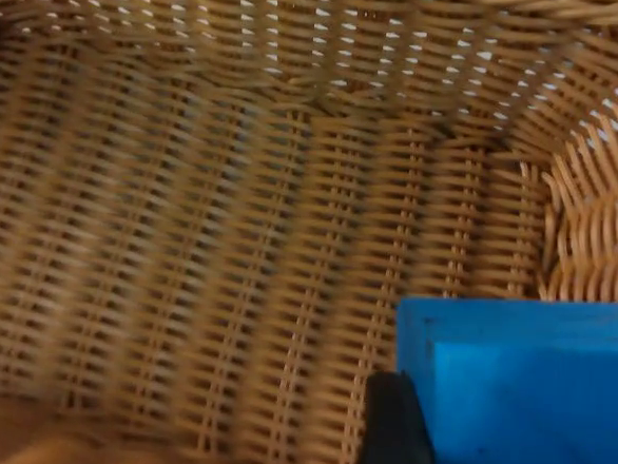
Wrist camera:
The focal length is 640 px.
Where along the depth axis is pixel (490, 286), counting from the camera? (Unit: centimetres) Tell me briefly.
Answer: 22 centimeters from the camera.
What's the range from the camera to the blue cube near (521, 386)? (Unit: centimetres) Tell me briefly.
Answer: Estimated at 9 centimeters.
Estimate the real-world distance between the blue cube near (521, 386) and pixel (22, 354). (Unit: centimetres) Tell me briefly.
Answer: ~18 centimeters
Estimate the distance that separates pixel (177, 94) and pixel (490, 286). (Unit: centimetres) Tell me briefly.
Answer: roughly 14 centimeters
From this vantage point, how far off is pixel (55, 5)? (Unit: centimetres) Answer in a sentence.
Answer: It's roughly 25 centimeters from the lens.
Estimate the camera's range to pixel (177, 94). (Unit: centimetres) Tell me briefly.
Answer: Roughly 25 centimeters from the viewpoint.
